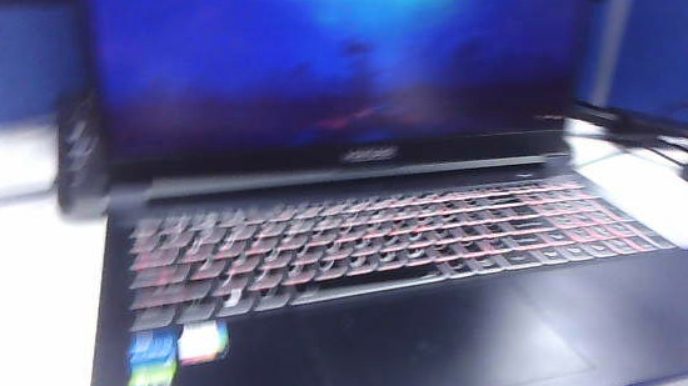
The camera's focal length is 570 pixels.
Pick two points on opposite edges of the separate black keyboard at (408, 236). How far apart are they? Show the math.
Actual size ≈ 32.9 cm
Opposite edges: (132, 275), (615, 208)
Size in pixels = √((615 − 132)² + (275 − 208)²) = 488 px
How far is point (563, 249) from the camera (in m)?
0.360
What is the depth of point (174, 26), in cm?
34.7
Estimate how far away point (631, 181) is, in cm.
51.5
